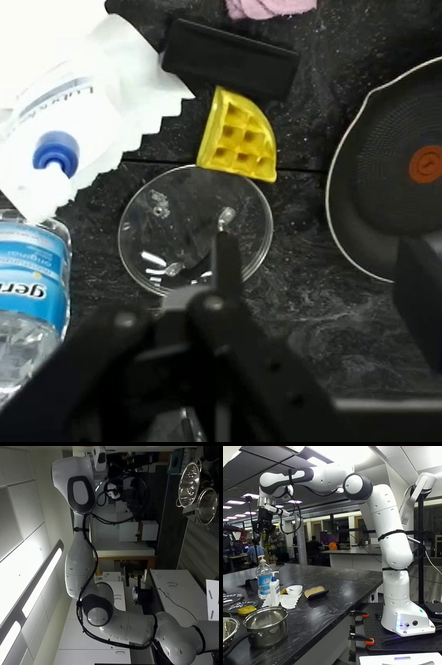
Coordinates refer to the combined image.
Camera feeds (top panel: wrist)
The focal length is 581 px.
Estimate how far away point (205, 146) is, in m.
0.571
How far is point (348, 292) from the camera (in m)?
0.724
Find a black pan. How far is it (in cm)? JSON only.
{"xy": [412, 128], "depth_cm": 62.4}
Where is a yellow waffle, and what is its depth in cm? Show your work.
Pixel: (238, 135)
Edge pixels: (234, 173), (253, 101)
Span in the image = sqrt((253 - 234)**2 + (173 - 101)**2) = 74 px
Real span ~ 7.3 cm
Depth = focal length * real span / span in the image = 581 * 7.3 / 74 = 57.3 cm
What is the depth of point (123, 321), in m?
0.116
